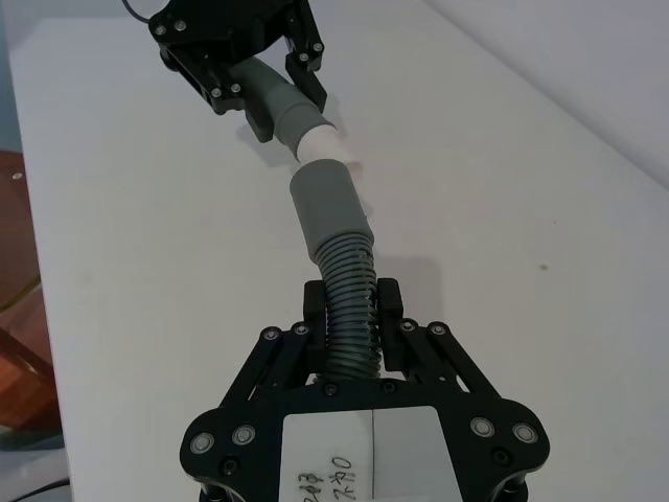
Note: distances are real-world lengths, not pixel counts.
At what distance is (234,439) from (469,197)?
0.234 metres

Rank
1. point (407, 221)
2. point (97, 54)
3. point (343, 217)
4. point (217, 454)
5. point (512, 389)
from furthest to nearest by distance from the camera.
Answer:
point (97, 54), point (407, 221), point (512, 389), point (343, 217), point (217, 454)

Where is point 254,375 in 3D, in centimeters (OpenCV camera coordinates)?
(-2.7, 4.1, 13.3)

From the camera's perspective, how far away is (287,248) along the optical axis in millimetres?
268

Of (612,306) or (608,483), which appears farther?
(612,306)

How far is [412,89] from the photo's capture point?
13.87 inches

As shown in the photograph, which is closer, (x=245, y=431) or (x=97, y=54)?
(x=245, y=431)

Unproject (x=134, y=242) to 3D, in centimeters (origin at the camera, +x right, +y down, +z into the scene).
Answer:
(-13.5, -0.6, 27.3)

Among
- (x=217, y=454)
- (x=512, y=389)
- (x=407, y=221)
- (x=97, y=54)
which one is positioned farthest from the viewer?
(x=97, y=54)

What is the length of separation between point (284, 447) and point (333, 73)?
0.336 meters

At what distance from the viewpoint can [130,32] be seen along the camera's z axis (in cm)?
41.4

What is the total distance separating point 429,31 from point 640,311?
1.024 feet

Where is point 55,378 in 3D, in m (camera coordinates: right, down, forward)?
(-0.155, 0.070, 0.224)

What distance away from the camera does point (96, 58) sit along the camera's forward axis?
0.392m

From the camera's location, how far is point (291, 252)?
0.872ft

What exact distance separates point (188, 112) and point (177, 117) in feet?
0.034

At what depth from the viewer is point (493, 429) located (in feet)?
0.348

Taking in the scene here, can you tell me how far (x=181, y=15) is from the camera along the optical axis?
7.97 inches

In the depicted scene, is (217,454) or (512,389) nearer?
(217,454)

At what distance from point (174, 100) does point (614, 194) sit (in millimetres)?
353

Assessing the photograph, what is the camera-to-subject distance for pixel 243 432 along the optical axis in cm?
10.8

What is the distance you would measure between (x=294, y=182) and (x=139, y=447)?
0.493ft

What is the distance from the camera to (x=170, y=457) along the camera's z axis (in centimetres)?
19.6
